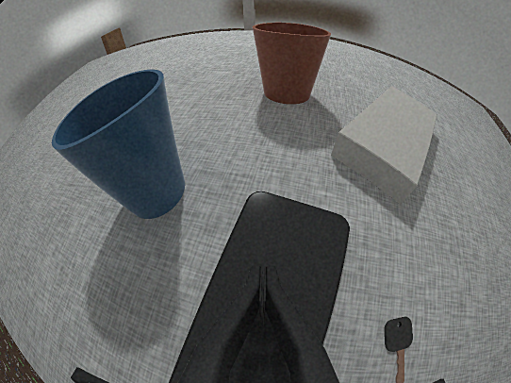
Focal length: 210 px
Only counting the approach direction, the box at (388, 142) is forward of the fingertip plane by 3.2 inches.
To aim the arm at the cup at (126, 143), jog it 2.6 inches to the left and 2.9 inches up.
To bring the tool in line with the cup at (289, 59), nudge it right.
In the gripper's forward direction, the gap from the tips to the cup at (289, 59) measures 4.9 inches.
The approach-axis offset between the TCP and the phone is 0.5 inches.
Measured at the fingertips, my distance to the key is 4.2 inches.
The approach-axis offset between the TCP and the surface at (67, 224) is 1.7 inches.
Aiming the tool tip at the box without moving forward requires 4.3 inches to the right and 3.0 inches up.
